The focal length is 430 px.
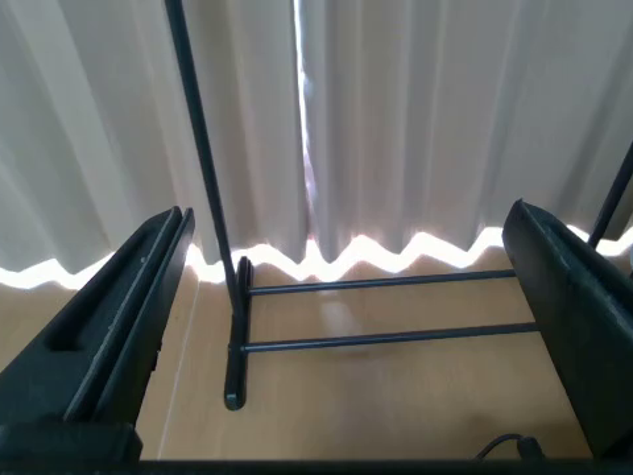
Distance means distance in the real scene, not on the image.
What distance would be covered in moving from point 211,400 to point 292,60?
2.248ft

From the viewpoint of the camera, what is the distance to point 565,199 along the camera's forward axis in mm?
1052

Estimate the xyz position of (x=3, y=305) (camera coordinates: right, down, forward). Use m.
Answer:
(-0.811, 0.175, 1.099)

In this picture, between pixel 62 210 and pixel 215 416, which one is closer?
pixel 215 416

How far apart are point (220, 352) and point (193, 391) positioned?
0.329ft

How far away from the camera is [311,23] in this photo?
29.49 inches

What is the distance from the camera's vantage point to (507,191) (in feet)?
3.403

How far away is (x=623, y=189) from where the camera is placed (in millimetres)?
788

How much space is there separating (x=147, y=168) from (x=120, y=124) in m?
0.115

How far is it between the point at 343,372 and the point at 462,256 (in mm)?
451

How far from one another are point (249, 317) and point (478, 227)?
0.607 metres

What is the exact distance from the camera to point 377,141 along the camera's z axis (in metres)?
0.929

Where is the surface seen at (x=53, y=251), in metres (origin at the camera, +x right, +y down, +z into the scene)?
(-0.684, 0.035, 1.106)

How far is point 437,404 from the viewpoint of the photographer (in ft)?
2.761

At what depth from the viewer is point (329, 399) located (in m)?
0.862

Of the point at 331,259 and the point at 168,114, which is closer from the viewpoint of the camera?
the point at 168,114

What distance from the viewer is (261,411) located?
2.788 ft

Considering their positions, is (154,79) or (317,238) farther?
(317,238)

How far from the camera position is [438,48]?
80.6cm

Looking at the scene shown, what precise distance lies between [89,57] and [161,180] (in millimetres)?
295

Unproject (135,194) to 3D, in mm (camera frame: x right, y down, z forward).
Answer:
(-424, -101, 998)
